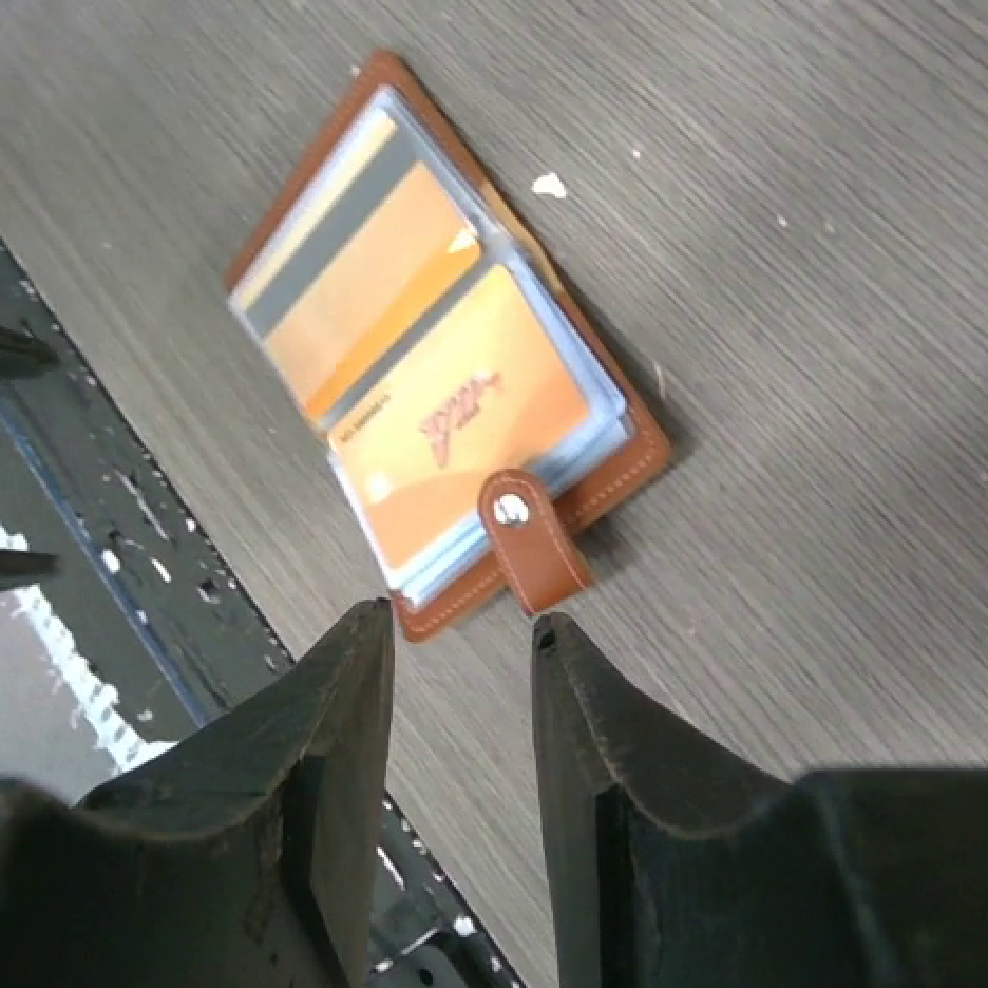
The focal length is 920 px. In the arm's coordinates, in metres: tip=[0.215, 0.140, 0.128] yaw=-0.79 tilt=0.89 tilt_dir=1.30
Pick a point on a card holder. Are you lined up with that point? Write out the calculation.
Card holder: pixel (438, 349)
Going straight down, the gripper lands at: (694, 535)
Gap right in the picture ≈ -0.075 m
Gap up in the picture ≈ 0.052 m
Picture right, in the arm's axes = (cos(yaw), sin(yaw)) = (cos(-0.79), sin(-0.79)) = (0.704, -0.710)
Picture up, in the arm's axes = (-sin(yaw), cos(yaw)) = (0.710, 0.704)
Move = gap right · picture right + gap up · picture up = -0.075 · (0.704, -0.710) + 0.052 · (0.710, 0.704) = (-0.016, 0.090) m
Goal = tip + move = (0.215, 0.140) + (-0.016, 0.090) = (0.199, 0.230) m
Length of the move = √((-0.016)² + 0.090²) = 0.091 m
Lined up (within 0.02 m)? 0.091 ≥ 0.02, so no
